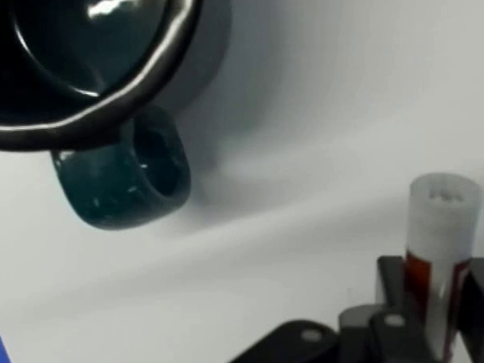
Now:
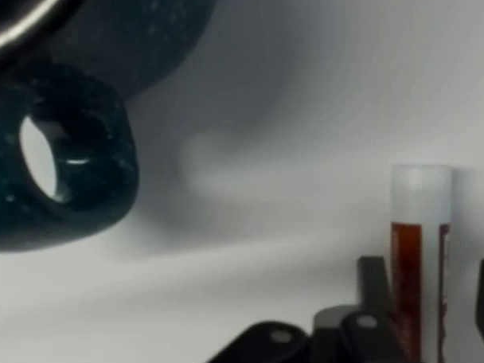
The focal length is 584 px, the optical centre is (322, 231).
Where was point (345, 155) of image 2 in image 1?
[336, 138]
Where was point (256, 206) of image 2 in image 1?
[275, 183]
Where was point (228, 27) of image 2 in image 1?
[240, 54]
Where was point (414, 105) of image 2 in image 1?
[382, 96]
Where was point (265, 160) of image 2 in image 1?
[277, 148]
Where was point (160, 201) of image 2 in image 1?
[200, 184]
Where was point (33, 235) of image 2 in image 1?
[144, 214]
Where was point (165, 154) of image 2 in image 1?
[203, 152]
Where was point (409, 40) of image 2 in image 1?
[373, 49]
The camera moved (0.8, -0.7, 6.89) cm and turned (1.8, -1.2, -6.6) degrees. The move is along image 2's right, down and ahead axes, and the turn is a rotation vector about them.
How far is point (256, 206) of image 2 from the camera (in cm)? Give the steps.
Same point in image 1: (275, 183)
Lens distortion: small
With the camera's turn undone = (275, 183) rotated by (-1.8, 1.2, 6.6) degrees = (292, 197)
Parallax in x = 292 − 256 = 36 px
Pixels from centre = 292 − 322 = -30 px
Depth = (focal length × move right − pixels from centre × move ahead) ÷ parallax = (584 × 0.8 − (-30) × 6.89) ÷ 36 = (467.2 − (-206.7)) ÷ 36 = 673.9 ÷ 36 = 18.7 cm
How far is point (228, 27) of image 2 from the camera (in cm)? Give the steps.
Same point in image 1: (240, 54)
Lens distortion: small
With the camera's turn undone = (240, 54) rotated by (-1.8, 1.2, 6.6) degrees = (273, 67)
Parallax in x = 273 − 228 = 45 px
Pixels from centre = 273 − 322 = -49 px
Depth = (focal length × move right − pixels from centre × move ahead) ÷ parallax = (584 × 0.8 − (-49) × 6.89) ÷ 45 = (467.2 − (-337.61)) ÷ 45 = 804.81 ÷ 45 = 17.9 cm
